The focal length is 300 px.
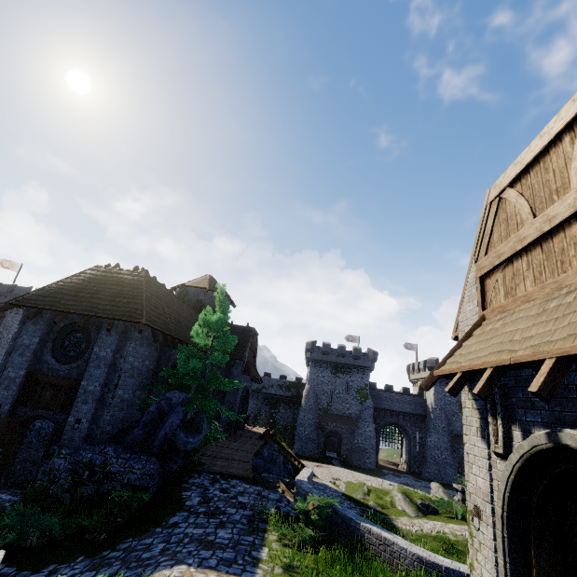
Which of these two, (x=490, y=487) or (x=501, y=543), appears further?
(x=490, y=487)

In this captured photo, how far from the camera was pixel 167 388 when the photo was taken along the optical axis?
15655 mm

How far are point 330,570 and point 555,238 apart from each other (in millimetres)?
8485

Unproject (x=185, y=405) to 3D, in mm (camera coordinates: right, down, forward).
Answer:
(-4787, 5422, 13857)

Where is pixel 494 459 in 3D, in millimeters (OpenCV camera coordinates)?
(3964, 3293, 5839)

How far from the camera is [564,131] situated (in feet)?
16.8

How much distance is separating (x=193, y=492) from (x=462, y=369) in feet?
35.0

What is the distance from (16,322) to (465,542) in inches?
2212

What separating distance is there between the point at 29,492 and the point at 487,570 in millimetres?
15125

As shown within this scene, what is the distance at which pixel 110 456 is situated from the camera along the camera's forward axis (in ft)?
39.7

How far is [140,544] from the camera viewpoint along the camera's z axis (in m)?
8.23

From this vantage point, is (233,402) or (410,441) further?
(410,441)

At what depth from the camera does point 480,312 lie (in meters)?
6.86

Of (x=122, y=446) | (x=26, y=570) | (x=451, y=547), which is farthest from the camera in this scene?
(x=451, y=547)

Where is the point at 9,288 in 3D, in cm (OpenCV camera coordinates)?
(-4151, 3, 4383)

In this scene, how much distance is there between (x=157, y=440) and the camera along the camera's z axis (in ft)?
39.5

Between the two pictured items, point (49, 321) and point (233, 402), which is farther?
point (233, 402)

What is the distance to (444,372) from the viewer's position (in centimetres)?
653

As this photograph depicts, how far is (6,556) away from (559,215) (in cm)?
1564

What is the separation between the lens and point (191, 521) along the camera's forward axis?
9178mm

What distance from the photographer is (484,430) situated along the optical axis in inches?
244

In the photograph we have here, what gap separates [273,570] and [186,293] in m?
23.5

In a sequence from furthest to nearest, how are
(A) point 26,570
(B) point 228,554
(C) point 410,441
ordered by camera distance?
(C) point 410,441, (A) point 26,570, (B) point 228,554
